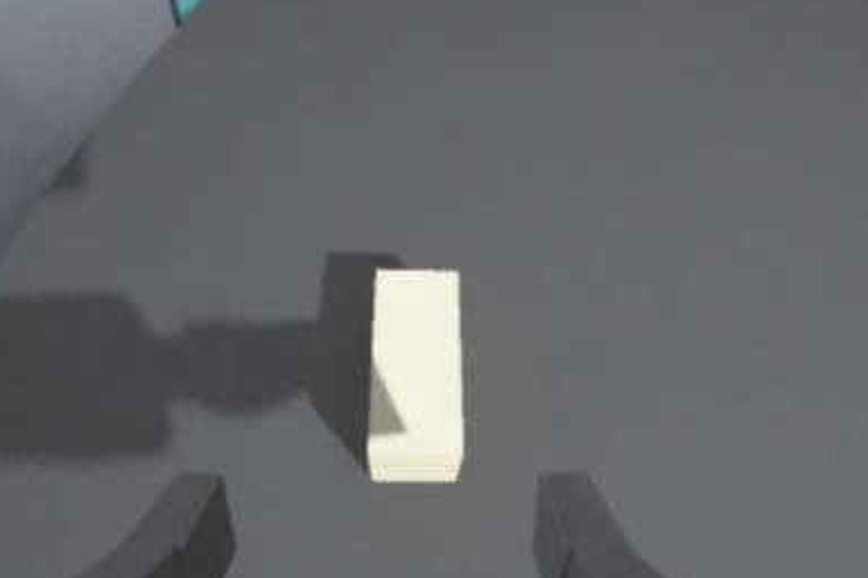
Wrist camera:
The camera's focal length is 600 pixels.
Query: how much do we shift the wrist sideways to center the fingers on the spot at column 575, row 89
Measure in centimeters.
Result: 9.4cm right
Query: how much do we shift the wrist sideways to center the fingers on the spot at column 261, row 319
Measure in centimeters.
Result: 5.5cm left
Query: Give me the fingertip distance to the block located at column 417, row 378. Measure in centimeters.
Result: 7.4cm
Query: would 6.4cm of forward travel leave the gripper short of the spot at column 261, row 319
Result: yes
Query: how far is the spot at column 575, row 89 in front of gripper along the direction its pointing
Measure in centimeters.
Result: 23.8cm
